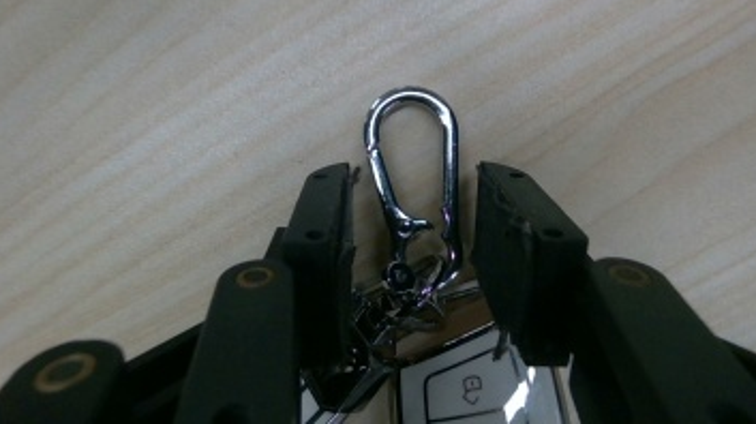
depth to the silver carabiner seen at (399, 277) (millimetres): 92
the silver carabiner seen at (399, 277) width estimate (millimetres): 16
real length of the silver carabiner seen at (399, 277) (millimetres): 47
